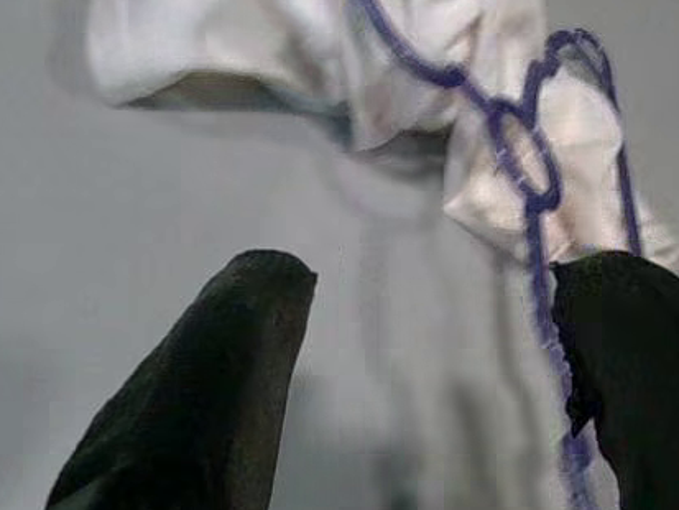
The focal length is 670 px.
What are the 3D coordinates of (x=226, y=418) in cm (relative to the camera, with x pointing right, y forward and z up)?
(-1.2, 7.1, -1.7)

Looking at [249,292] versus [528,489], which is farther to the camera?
[528,489]

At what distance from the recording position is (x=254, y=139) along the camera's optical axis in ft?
0.780

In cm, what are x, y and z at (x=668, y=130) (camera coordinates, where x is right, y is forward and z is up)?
(20.3, 39.2, 7.7)

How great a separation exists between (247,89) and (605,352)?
0.621 feet

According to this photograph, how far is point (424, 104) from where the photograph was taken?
0.228 meters

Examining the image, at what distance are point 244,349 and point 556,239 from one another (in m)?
0.214

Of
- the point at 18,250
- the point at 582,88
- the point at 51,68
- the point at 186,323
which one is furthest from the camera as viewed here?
the point at 582,88

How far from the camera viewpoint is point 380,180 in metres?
0.255

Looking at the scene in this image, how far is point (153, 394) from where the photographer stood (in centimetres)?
7.1

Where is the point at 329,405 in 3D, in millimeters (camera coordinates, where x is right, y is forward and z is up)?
(-3, 194, -42)

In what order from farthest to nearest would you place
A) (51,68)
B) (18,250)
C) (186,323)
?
(51,68), (18,250), (186,323)

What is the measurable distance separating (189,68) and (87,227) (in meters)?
0.062

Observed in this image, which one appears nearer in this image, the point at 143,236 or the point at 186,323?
the point at 186,323

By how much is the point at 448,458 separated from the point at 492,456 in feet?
0.054

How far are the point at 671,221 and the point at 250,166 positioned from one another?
230 mm

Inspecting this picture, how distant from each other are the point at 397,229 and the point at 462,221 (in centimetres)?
3.1

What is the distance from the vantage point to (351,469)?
186 millimetres

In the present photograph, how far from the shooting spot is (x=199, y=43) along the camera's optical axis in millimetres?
216

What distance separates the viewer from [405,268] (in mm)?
235

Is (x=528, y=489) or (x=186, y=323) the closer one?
(x=186, y=323)

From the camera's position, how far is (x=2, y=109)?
19.9cm

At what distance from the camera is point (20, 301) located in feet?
0.562
